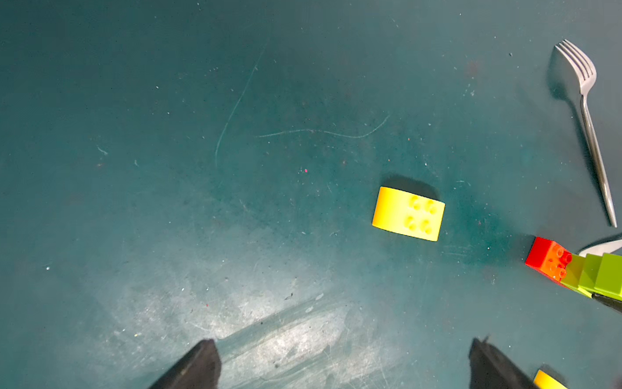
- camera-to-fork at 591,135 distance: 29.7 cm
- Distance (pixel 135,54, the fork at 591,135): 43.6 cm
- closer to camera (pixel 478,359 vs pixel 393,162): pixel 478,359
- camera-to-pixel 371,88 distance: 23.5 cm
